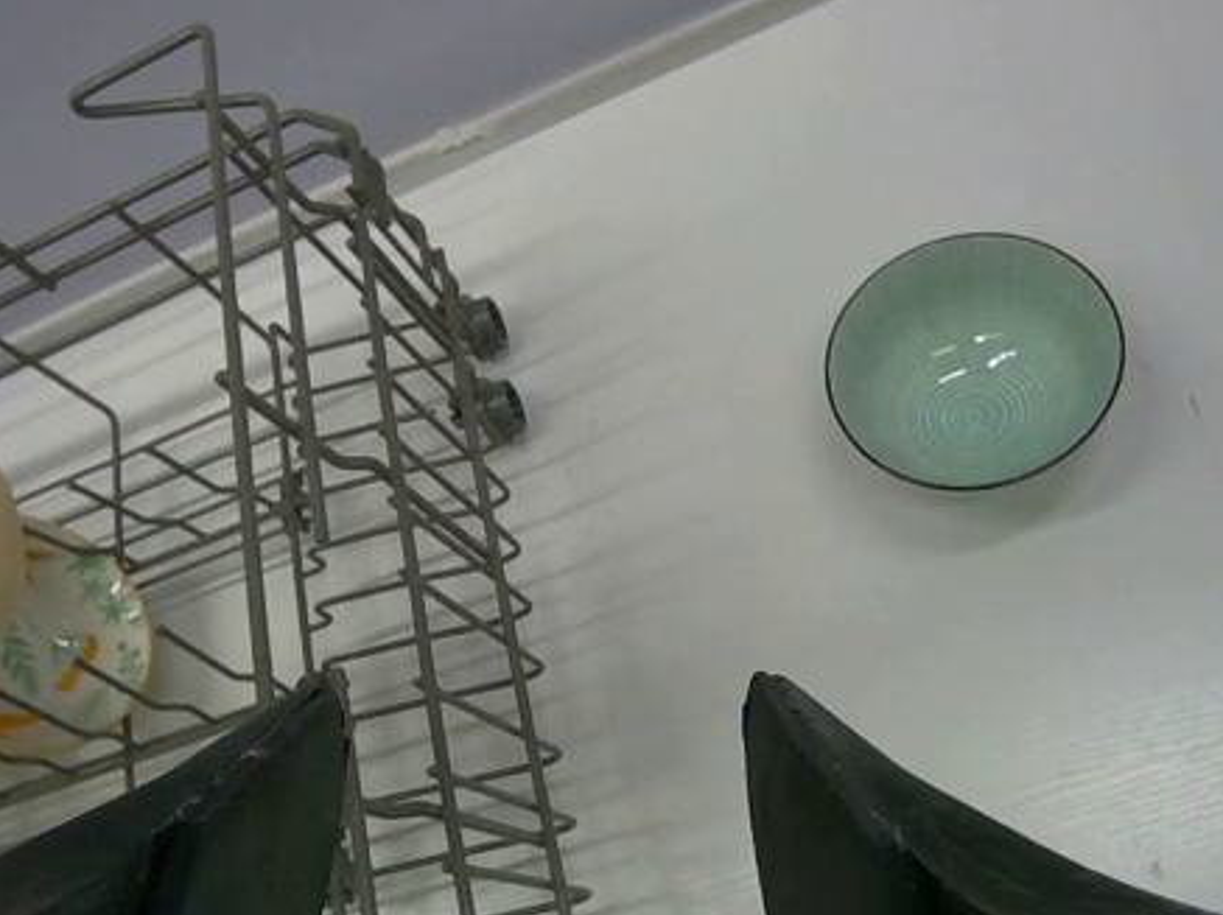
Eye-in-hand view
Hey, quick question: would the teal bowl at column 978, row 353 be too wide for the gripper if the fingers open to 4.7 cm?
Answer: Yes.
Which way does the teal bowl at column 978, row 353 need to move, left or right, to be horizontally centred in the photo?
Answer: left
